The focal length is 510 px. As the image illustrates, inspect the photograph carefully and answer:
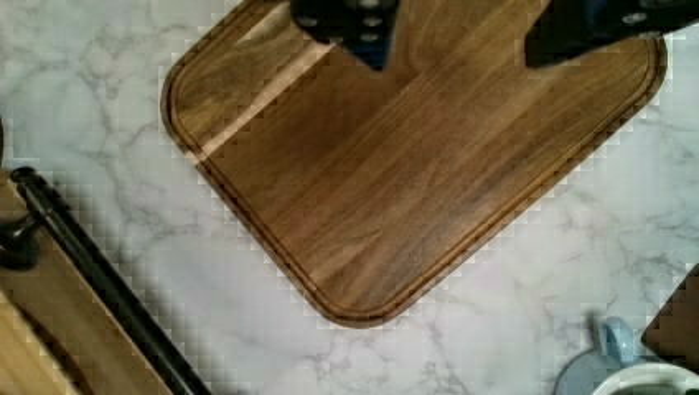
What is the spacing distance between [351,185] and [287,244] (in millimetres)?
79

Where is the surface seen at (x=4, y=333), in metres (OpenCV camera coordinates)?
(-0.244, 0.098, 0.350)

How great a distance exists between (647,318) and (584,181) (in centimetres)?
13.1

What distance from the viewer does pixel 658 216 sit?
17.67 inches

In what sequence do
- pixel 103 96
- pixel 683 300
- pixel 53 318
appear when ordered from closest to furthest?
1. pixel 53 318
2. pixel 683 300
3. pixel 103 96

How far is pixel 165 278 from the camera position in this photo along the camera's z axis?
18.88 inches

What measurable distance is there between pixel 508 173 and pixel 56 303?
388mm

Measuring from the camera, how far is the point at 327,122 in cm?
46.1

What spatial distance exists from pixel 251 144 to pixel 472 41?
220mm

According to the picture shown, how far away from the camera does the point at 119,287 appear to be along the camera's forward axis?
0.39 meters

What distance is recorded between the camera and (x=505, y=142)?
448 mm

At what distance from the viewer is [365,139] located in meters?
0.46

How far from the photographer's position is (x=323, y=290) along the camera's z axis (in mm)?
451

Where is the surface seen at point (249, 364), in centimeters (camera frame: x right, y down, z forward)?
(-9.9, 15.8, 46.7)

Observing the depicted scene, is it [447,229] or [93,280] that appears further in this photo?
[447,229]

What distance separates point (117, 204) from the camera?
0.49 meters

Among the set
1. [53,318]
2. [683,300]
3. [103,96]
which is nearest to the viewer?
[53,318]

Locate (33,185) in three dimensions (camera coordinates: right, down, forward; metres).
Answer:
(-0.254, -0.005, 0.401)

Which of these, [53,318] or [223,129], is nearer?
[53,318]

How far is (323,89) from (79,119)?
24.0 centimetres

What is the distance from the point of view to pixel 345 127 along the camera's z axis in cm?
45.9

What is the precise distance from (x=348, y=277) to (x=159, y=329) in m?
0.16

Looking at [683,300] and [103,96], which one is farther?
[103,96]
